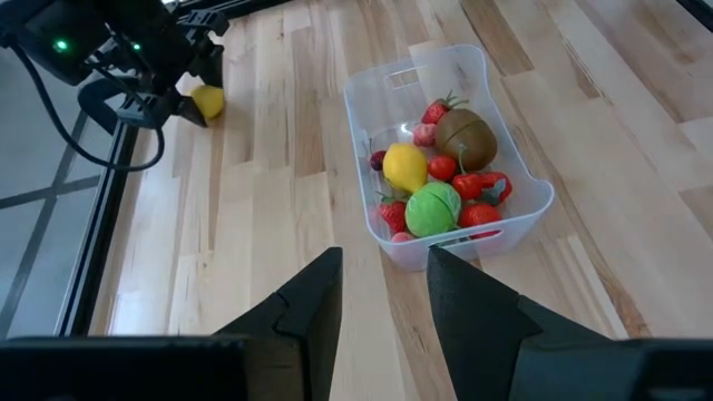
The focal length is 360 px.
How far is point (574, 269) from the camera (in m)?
0.300
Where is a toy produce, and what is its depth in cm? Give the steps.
Position in the image: (435, 202)
Opposite edges: (407, 209), (459, 209)
Span in the image = 459 − 407 = 52 px
True span ≈ 4.4 cm
Depth = focal length × true span ÷ span in the image = 360 × 4.4 ÷ 52 = 30.5 cm
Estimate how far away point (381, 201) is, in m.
0.361
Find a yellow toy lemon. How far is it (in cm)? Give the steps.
Position in the image: (404, 159)
Opposite edges: (383, 167), (427, 167)
Span in the image = 427 − 383 = 44 px
True span ≈ 4.1 cm
Depth = focal length × true span ÷ span in the image = 360 × 4.1 ÷ 44 = 33.5 cm
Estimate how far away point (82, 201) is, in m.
1.673
